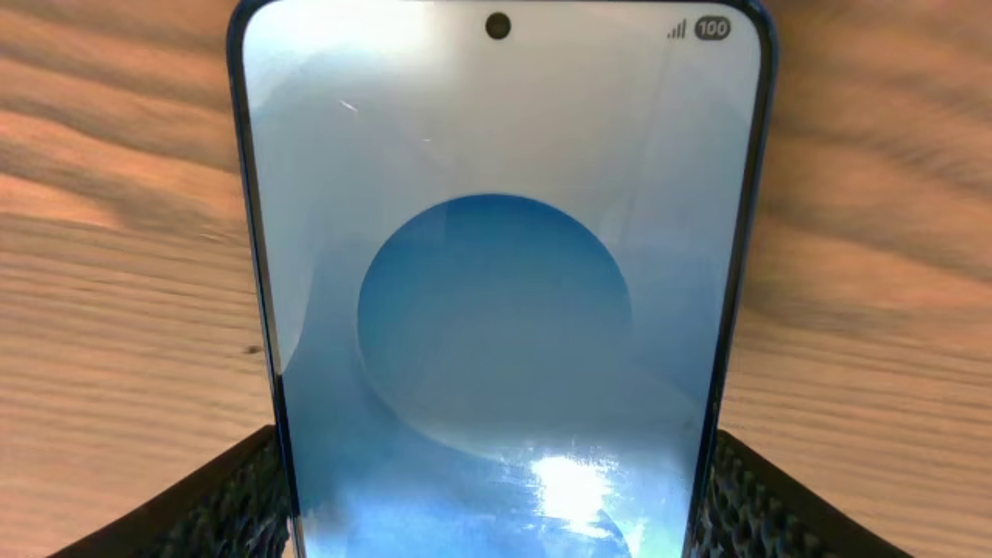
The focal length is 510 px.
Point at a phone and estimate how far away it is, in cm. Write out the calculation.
Position in the image: (501, 148)
Edge pixels: (258, 279), (738, 279)
Size in the image = 738 - 258 = 480 px
True size ~ 7.5 cm
Distance = focal length * true size / size in the image = 510 * 7.5 / 480 = 8.0 cm
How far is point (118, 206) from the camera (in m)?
0.102
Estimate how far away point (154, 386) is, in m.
0.114
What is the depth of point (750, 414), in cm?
11.3
